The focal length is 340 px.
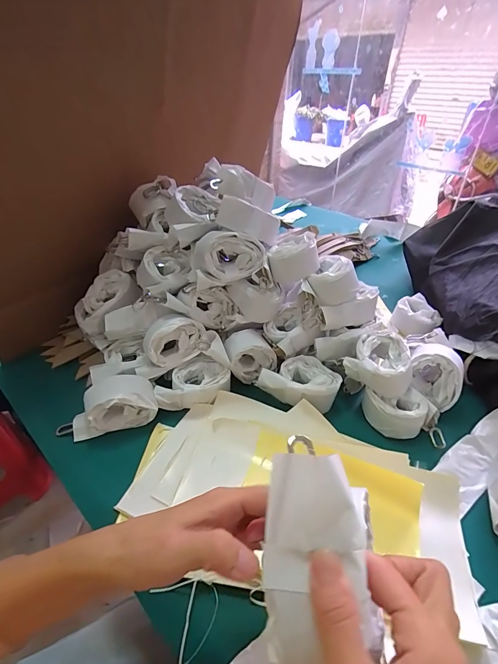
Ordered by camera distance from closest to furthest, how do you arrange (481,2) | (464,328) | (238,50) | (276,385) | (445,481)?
1. (445,481)
2. (276,385)
3. (464,328)
4. (238,50)
5. (481,2)

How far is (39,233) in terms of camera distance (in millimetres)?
498

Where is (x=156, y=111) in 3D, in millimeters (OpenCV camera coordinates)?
(-223, -530, 818)

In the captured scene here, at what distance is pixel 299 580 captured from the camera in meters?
0.177

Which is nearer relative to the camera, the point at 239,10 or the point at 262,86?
the point at 239,10

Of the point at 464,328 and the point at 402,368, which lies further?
the point at 464,328

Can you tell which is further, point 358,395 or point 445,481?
point 358,395

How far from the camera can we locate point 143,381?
19.45 inches

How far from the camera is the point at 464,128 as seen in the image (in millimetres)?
2252

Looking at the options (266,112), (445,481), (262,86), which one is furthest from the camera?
(266,112)

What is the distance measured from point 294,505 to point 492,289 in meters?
0.615

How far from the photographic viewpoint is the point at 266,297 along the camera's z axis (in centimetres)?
52.2

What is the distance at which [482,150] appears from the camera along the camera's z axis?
2.239 metres

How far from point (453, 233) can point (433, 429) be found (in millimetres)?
512

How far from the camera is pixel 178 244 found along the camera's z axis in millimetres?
533

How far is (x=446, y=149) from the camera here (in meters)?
2.055

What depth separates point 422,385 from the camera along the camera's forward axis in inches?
20.90

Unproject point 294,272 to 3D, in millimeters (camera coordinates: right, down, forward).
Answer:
(70, -91, 526)

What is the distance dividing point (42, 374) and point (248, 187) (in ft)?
1.522

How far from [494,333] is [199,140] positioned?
0.894m

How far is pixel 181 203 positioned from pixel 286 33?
1.776 ft

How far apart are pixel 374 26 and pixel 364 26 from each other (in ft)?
0.243

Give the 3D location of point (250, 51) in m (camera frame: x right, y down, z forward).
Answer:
(0.003, -0.581, 0.705)
